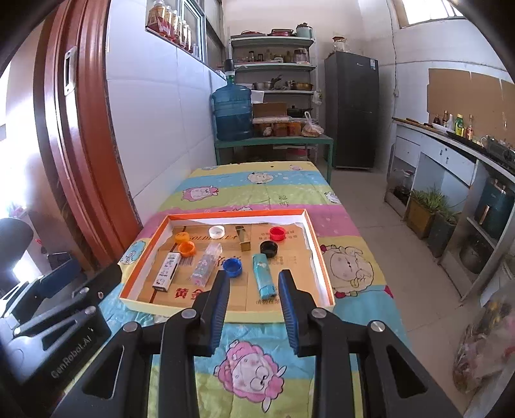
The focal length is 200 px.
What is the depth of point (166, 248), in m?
0.358
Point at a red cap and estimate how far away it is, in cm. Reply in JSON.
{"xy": [277, 233], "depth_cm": 38.3}
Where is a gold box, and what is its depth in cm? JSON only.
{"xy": [244, 238], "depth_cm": 34.6}
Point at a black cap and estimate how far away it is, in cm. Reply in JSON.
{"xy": [269, 248], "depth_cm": 33.1}
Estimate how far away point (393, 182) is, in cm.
139.3
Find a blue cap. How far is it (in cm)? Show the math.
Pixel: (232, 266)
Edge pixels: (230, 257), (235, 278)
Size in the image = √((235 - 230)² + (278 - 257)²) = 22 px
Real size ≈ 3.5 cm
Distance from the camera = focal length · real size / size in the image = 200 · 3.5 / 22 = 31.8 cm
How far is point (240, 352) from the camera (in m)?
0.199
